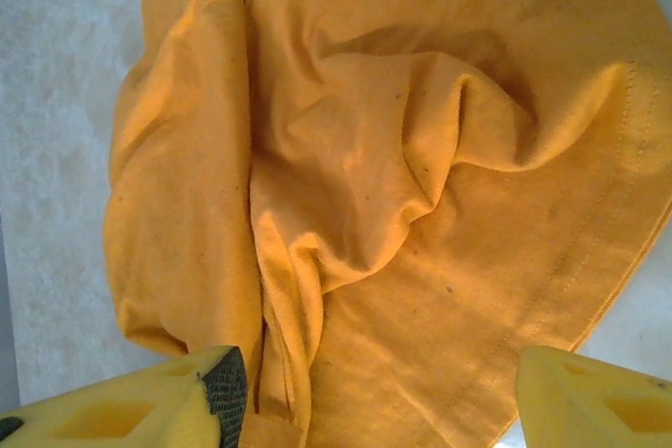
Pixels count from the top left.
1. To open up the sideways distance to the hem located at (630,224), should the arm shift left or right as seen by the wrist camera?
Left
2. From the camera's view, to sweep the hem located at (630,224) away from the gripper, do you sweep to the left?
No
